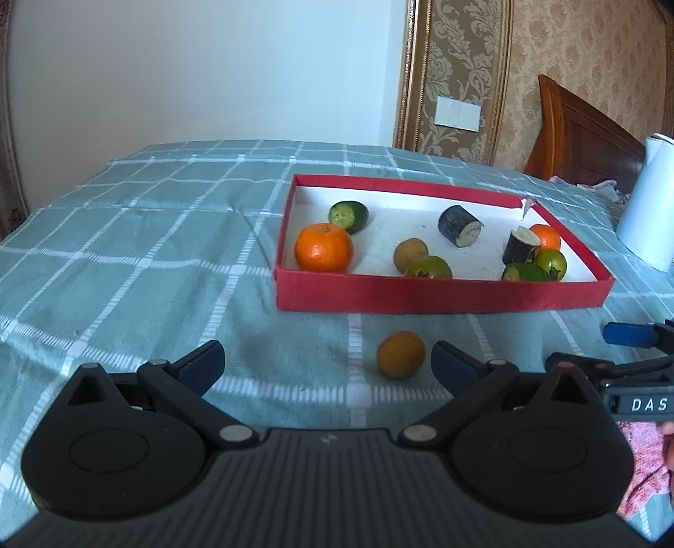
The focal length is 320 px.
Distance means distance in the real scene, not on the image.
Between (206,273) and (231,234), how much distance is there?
6.3cm

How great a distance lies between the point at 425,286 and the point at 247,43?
81.9 centimetres

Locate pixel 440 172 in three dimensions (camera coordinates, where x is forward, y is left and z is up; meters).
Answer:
(0.531, -0.204, 0.172)

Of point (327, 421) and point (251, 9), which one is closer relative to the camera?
point (327, 421)

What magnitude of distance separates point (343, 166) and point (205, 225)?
278mm

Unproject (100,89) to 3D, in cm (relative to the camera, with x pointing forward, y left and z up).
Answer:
(60.2, 64.5, 50.0)

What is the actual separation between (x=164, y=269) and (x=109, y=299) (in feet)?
0.177

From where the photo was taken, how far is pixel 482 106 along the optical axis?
832mm

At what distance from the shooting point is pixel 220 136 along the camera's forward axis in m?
0.795

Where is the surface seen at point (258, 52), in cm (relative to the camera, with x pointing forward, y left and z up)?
(68.6, 18.7, 57.6)

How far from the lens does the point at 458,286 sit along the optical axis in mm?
193

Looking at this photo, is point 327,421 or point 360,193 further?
point 360,193

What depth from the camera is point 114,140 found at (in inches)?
27.58

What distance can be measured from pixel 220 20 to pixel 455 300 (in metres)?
0.874

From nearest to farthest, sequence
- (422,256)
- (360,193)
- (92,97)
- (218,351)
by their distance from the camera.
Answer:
(218,351) → (422,256) → (360,193) → (92,97)

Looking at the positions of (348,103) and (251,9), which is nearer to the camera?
(251,9)

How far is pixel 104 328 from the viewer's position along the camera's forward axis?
17.1 centimetres

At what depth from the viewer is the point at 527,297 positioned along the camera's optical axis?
205mm

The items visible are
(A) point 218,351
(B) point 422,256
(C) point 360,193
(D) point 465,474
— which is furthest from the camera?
(C) point 360,193

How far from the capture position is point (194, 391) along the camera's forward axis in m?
0.105

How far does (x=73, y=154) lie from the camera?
0.668 m

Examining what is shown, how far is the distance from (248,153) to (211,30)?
0.458 metres

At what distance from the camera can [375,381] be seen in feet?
0.531
